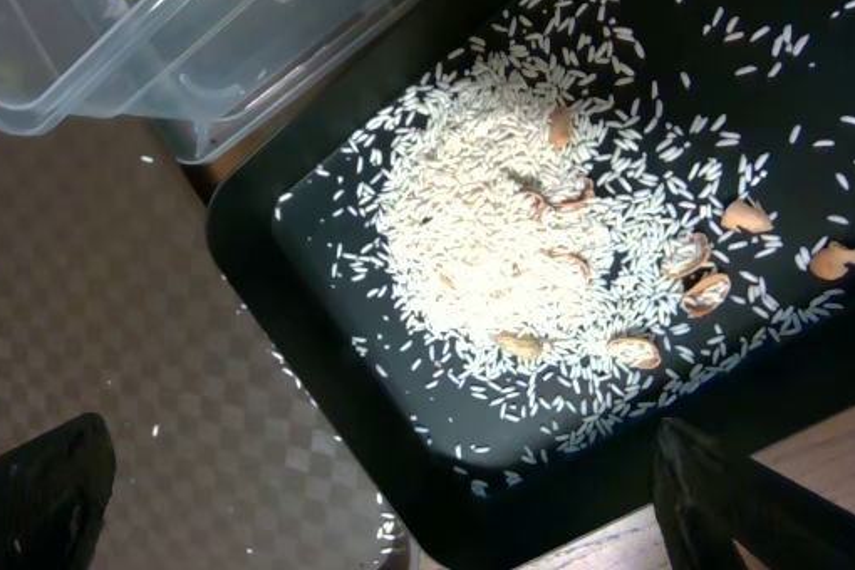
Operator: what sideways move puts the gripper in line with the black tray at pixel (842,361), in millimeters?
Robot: 158 right
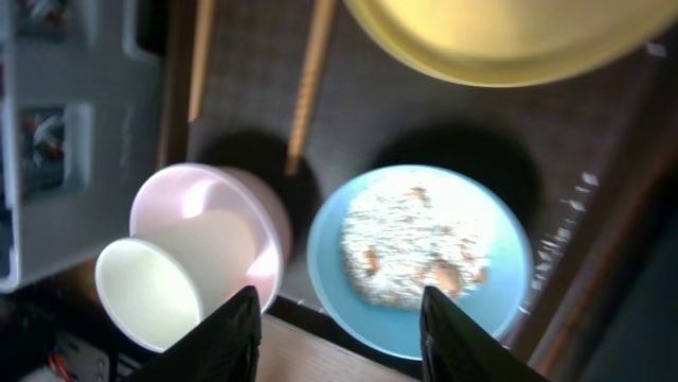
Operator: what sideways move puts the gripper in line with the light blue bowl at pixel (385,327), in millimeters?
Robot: 32 right
